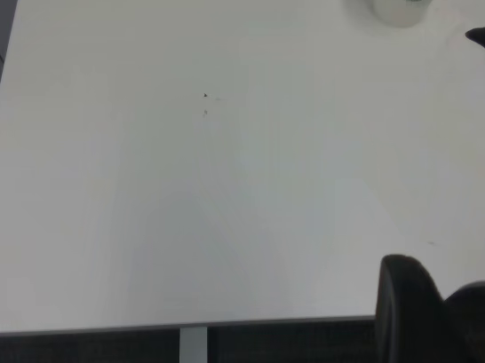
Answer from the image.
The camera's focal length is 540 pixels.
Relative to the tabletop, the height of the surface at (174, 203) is 0 mm.
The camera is 475 mm above the tabletop.
